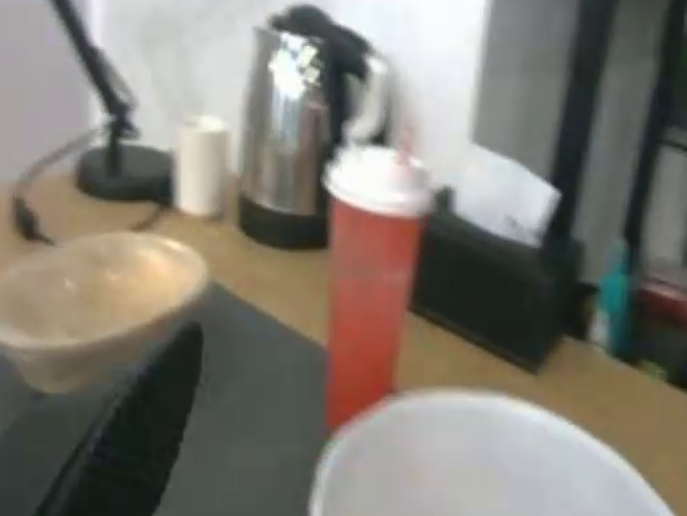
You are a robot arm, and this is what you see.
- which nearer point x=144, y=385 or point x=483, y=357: Point x=144, y=385
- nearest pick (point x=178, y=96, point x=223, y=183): Point x=223, y=183
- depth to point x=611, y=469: 434 mm
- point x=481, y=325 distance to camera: 741 mm
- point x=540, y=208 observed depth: 730 mm
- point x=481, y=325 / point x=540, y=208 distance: 124 mm
